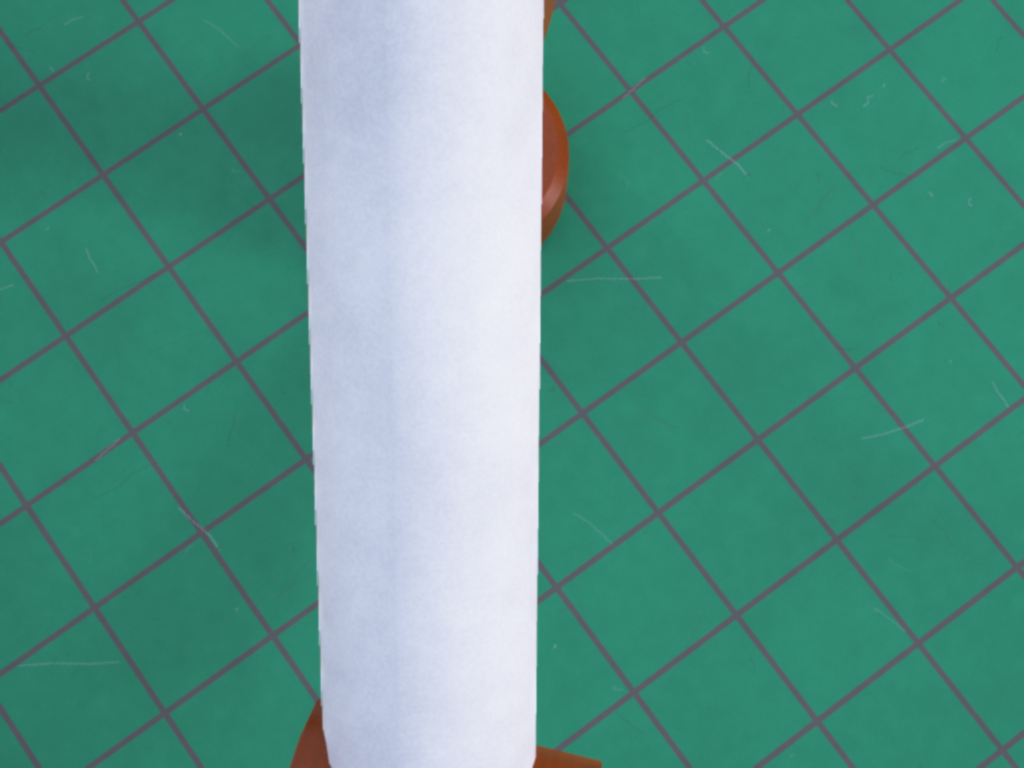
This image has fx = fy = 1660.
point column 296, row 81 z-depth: 66 cm
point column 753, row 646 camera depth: 60 cm
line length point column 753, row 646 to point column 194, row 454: 22 cm
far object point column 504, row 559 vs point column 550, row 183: point column 550, row 183
